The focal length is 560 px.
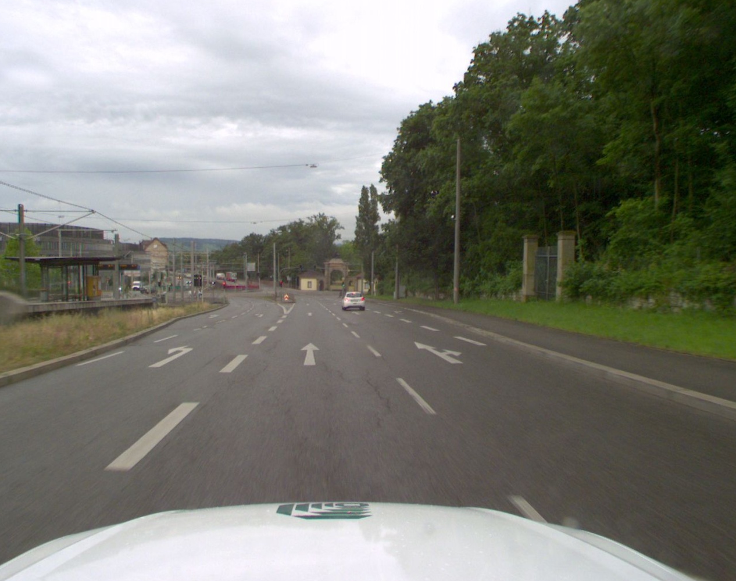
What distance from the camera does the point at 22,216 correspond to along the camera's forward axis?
30967mm

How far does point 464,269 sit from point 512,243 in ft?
27.3

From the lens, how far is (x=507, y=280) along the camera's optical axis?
37277 mm

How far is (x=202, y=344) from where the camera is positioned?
17.2 m

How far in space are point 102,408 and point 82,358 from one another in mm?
5997

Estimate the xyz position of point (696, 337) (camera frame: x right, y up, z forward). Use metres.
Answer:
(7.31, -1.06, 13.54)

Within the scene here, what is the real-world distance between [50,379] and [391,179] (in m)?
49.9

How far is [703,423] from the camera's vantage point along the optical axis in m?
6.87

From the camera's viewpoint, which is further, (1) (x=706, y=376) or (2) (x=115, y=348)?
(2) (x=115, y=348)

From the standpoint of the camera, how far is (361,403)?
26.2 ft

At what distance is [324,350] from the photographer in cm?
1495

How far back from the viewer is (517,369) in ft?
37.2

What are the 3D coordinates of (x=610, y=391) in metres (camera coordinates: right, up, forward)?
(3.55, -1.50, 8.83)

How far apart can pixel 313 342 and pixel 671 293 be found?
12.3 meters

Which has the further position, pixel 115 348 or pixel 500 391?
pixel 115 348

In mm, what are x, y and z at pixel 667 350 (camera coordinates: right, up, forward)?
(6457, -1292, 13049)

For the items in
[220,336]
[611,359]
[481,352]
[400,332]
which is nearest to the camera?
[611,359]

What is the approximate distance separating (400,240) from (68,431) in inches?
1858

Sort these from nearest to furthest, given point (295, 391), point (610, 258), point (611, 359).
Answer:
point (295, 391) < point (611, 359) < point (610, 258)

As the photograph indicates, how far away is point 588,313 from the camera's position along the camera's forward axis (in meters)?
22.7

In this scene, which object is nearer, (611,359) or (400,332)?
(611,359)

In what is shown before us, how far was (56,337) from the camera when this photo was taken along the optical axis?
537 inches

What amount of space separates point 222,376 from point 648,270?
17524mm
